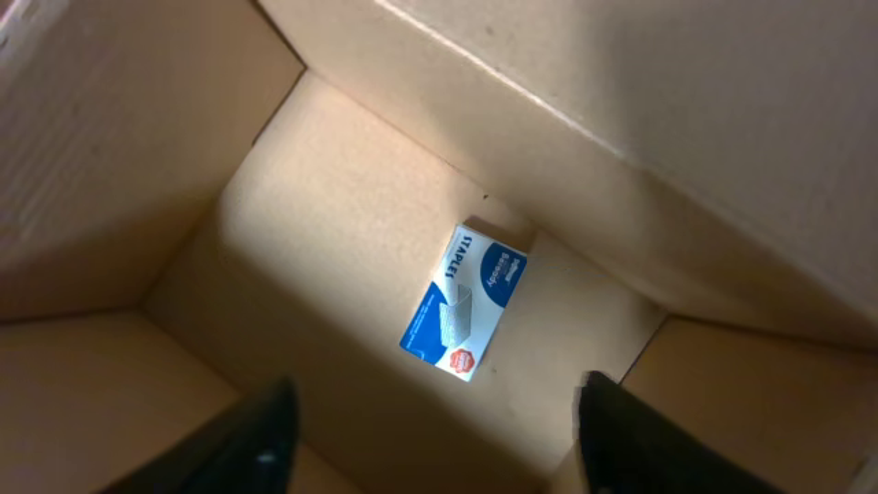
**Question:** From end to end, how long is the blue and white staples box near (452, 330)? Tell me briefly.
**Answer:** 50 millimeters end to end.

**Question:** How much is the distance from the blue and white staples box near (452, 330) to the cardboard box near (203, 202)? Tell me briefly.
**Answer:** My estimate is 117 millimeters.

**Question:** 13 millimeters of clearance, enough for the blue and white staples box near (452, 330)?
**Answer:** No.

